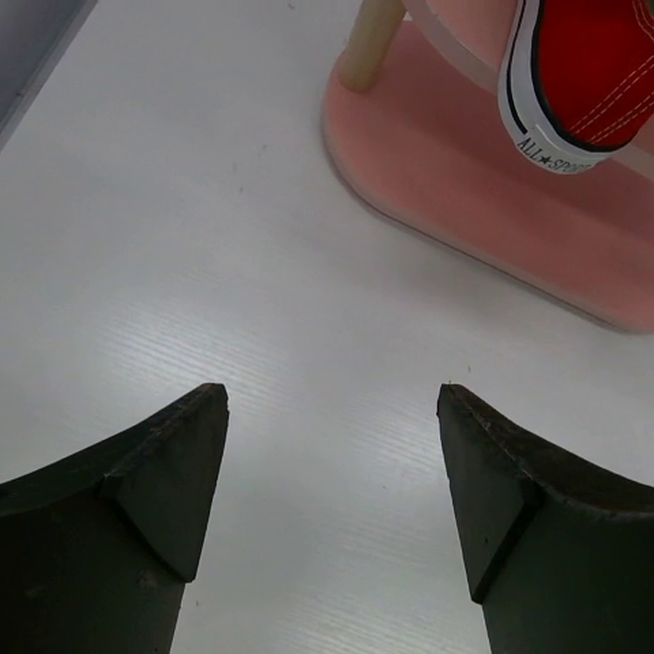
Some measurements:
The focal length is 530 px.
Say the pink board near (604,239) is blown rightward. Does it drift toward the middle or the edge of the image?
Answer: the edge
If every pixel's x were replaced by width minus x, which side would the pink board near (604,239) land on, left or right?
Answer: left
